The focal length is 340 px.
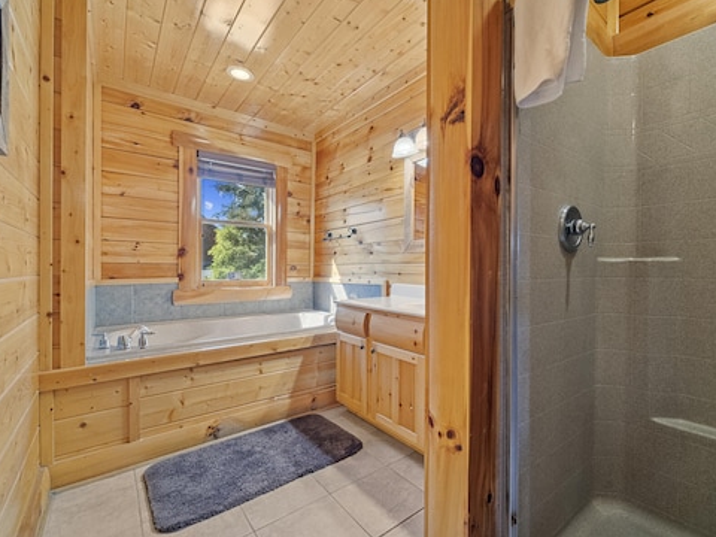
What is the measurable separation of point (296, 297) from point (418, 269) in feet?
5.12

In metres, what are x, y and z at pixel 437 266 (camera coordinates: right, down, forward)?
(0.23, -0.01, 0.96)

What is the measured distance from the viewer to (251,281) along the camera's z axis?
348 centimetres

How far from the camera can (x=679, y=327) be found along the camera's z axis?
1271 millimetres

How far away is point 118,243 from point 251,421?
176cm

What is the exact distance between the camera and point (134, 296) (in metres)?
2.93

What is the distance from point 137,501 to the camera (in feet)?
5.35

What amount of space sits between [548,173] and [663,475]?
50.8 inches

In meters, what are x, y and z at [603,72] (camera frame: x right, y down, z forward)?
(1.03, -0.82, 1.37)

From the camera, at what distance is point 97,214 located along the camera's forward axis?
2.78 metres

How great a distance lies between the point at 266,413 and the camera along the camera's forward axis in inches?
92.5

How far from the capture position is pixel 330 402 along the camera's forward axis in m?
2.63

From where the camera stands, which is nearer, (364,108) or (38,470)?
(38,470)

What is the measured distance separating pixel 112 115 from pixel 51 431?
7.52ft

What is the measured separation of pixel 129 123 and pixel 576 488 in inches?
146

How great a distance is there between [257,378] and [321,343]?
50 centimetres

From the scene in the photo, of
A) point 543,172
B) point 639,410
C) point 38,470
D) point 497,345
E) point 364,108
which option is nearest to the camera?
point 497,345

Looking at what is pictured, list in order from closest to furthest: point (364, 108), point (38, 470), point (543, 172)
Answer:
point (543, 172) → point (38, 470) → point (364, 108)

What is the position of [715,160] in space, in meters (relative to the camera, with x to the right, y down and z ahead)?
(1.36, -0.41, 1.20)

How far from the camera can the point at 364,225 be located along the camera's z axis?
308 cm

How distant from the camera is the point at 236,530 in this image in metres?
1.42

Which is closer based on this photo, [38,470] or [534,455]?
[534,455]

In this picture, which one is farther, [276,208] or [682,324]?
[276,208]
